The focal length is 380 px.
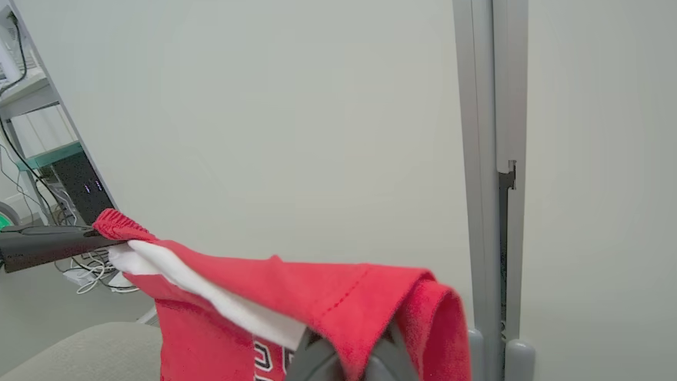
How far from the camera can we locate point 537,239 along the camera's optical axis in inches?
17.34

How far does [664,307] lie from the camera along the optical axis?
369 mm

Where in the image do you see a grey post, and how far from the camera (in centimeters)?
(488, 136), 45.0 centimeters

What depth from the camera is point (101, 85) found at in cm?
77.3

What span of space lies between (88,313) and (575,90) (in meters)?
1.459

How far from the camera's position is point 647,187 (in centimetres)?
35.8

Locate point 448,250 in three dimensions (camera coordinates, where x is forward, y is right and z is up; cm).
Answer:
(52.8, 15.5, -8.4)

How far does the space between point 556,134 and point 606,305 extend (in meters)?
0.203

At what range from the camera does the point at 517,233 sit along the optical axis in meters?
0.455

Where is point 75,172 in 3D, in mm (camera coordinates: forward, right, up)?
(1622, -1112, 73)

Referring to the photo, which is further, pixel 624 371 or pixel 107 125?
pixel 107 125

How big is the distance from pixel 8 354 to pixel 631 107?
1580mm

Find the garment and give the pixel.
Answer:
(315,306)

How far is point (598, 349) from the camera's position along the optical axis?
0.425 meters

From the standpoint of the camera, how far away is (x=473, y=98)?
0.448 meters

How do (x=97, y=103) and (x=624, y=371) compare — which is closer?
(x=624, y=371)

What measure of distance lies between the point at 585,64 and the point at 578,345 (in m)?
0.324

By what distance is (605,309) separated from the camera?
40.9 cm
